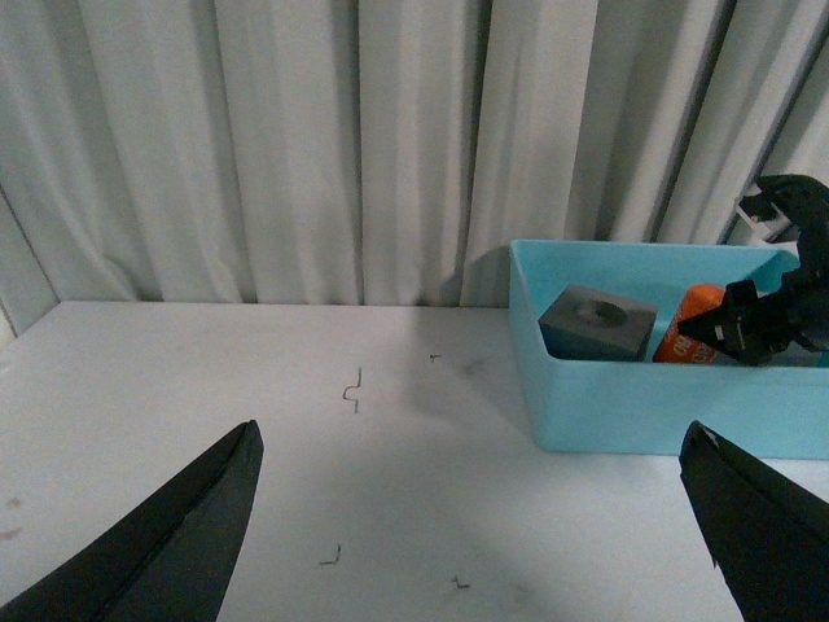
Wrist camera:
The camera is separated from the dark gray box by 0.47 m.
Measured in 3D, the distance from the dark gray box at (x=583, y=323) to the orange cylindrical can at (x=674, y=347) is 0.08 m.
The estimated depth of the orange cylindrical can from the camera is 0.46 m.
